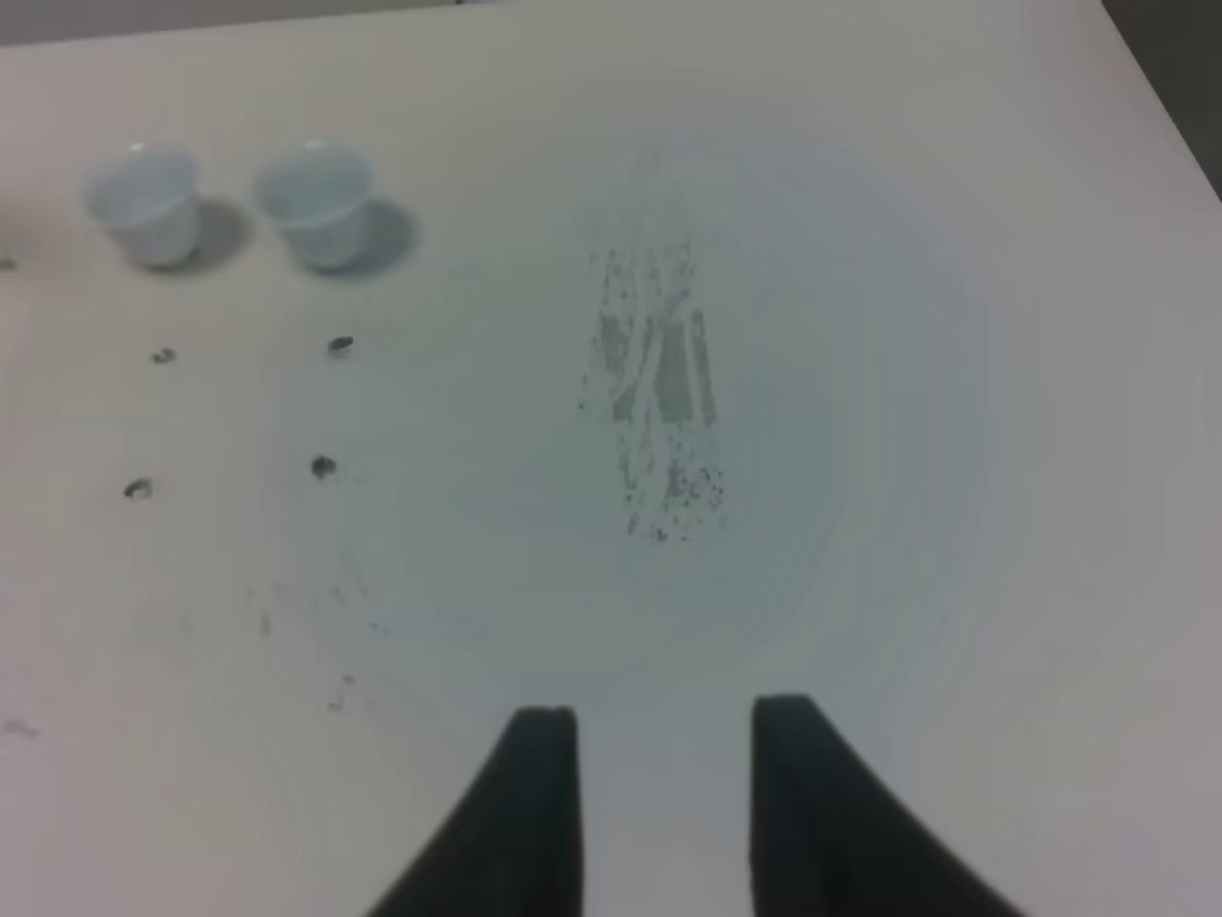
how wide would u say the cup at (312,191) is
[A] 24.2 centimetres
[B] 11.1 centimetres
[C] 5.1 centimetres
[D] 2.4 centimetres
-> C
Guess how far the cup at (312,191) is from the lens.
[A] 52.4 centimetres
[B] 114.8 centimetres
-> A
